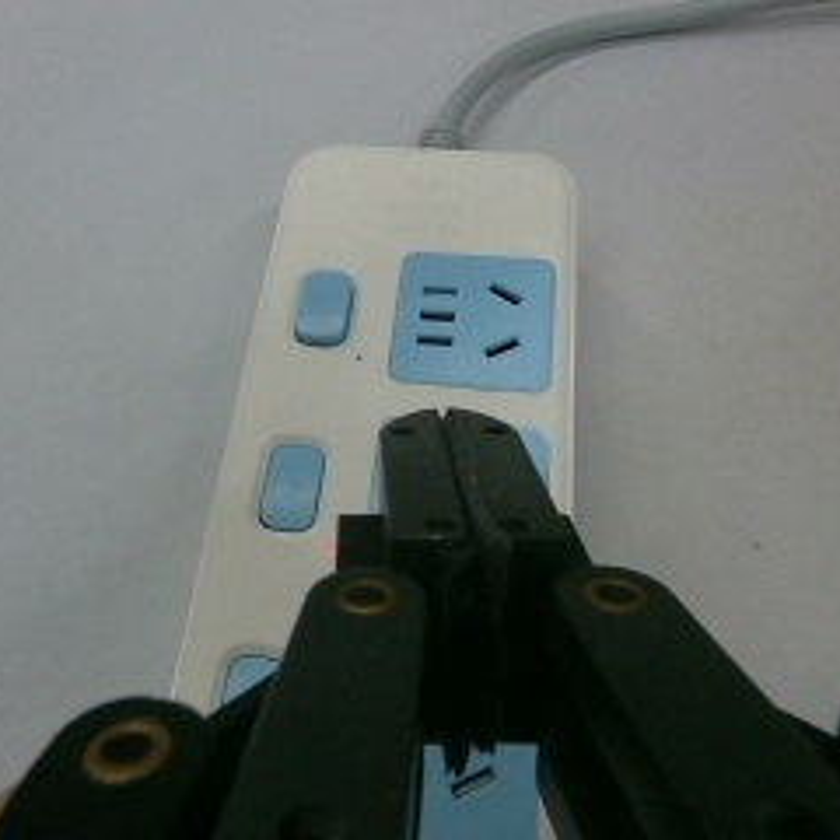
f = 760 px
one of the blue sockets grasp width: 3.4 centimetres.
d(the power strip at pixel (411, 369), the blue buttons at pixel (320, 313)): 2.4 centimetres.
